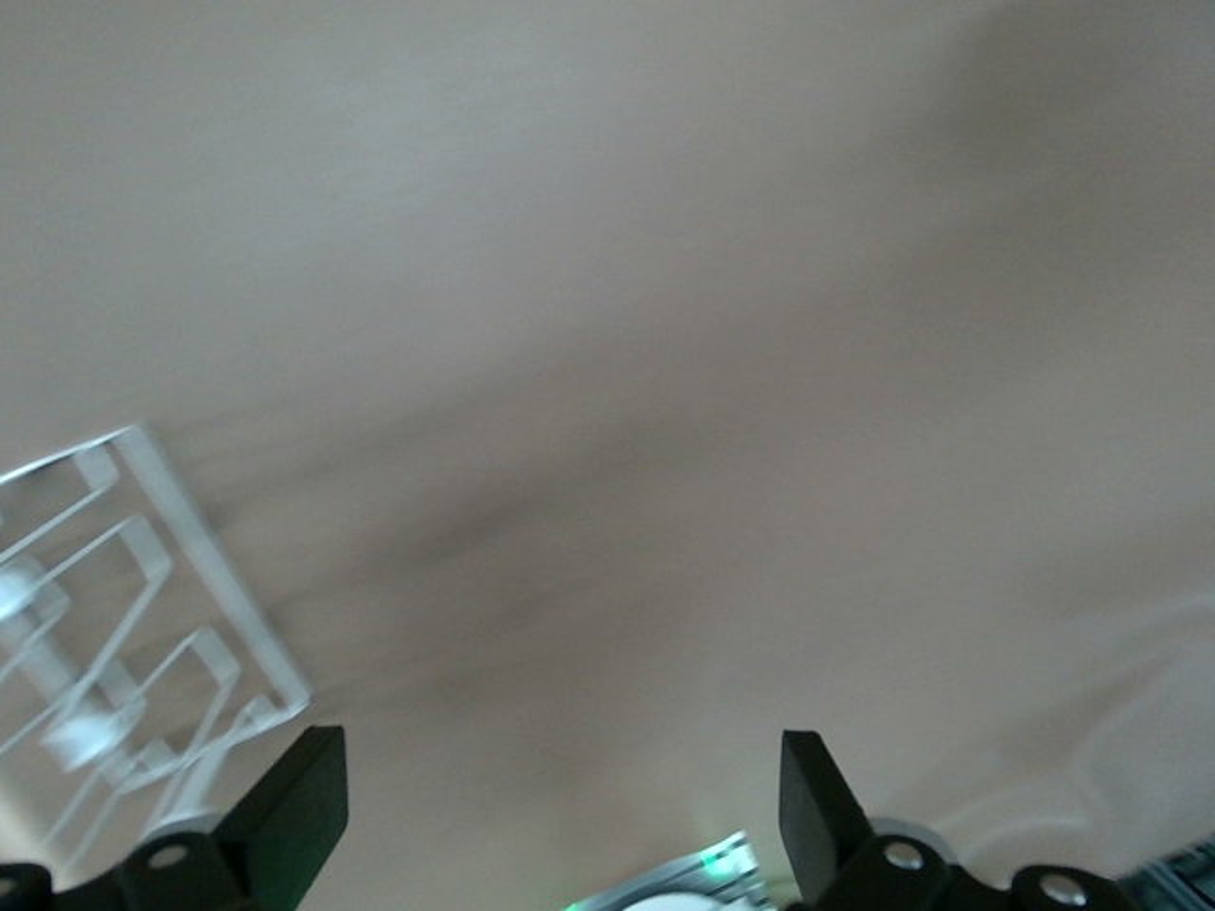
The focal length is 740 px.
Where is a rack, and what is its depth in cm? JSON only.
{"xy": [135, 627], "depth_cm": 49.7}
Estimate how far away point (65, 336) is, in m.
0.44
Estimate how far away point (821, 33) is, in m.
0.47
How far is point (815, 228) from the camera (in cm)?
50.5
